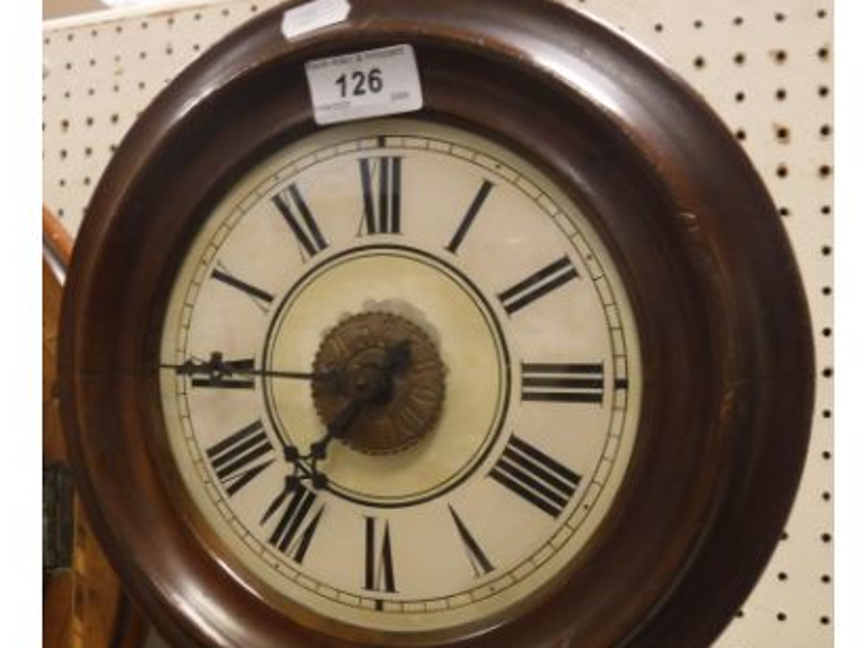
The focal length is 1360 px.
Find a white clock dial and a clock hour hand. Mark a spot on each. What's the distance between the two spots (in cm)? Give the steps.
White clock dial: pixel (427, 361), depth ≈ 53.0 cm
Clock hour hand: pixel (351, 410), depth ≈ 53.2 cm
Offset in the image plane ≈ 3.5 cm
Depth offset = 53.2 - 53.0 = 0.2 cm
Total distance = √(offset in the image plane² + depth offset²) = √(3.5² + 0.2²) = 3.5 cm
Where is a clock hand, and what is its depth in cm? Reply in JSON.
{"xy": [235, 368], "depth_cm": 56.2}
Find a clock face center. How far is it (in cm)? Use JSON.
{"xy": [379, 383], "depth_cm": 52.8}
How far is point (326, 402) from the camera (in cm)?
54.2
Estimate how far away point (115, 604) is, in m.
0.633
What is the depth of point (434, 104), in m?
0.520
